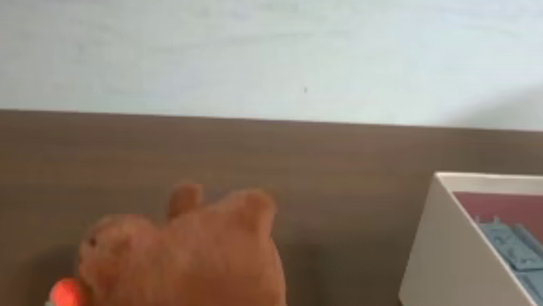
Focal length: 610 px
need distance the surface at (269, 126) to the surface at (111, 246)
About 0.340 metres.
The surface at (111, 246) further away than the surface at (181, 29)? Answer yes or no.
no
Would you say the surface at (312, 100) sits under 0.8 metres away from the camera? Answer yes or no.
yes
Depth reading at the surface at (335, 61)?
Looks like 0.627 metres.
